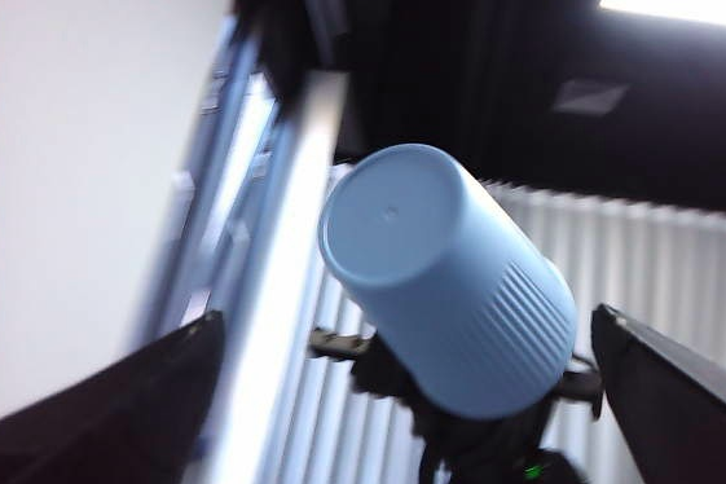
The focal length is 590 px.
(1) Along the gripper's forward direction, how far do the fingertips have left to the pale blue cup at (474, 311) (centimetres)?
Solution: 3.8
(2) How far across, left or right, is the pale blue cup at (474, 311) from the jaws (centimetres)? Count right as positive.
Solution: 2.0
